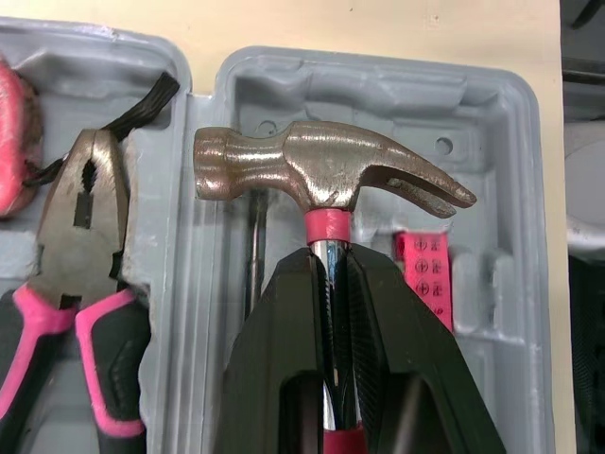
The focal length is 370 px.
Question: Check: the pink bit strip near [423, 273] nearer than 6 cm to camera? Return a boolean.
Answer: False

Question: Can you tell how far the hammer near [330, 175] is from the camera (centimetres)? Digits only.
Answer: 10

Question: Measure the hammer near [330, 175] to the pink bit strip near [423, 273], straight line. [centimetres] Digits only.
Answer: 6

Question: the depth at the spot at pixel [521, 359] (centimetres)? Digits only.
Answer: 13

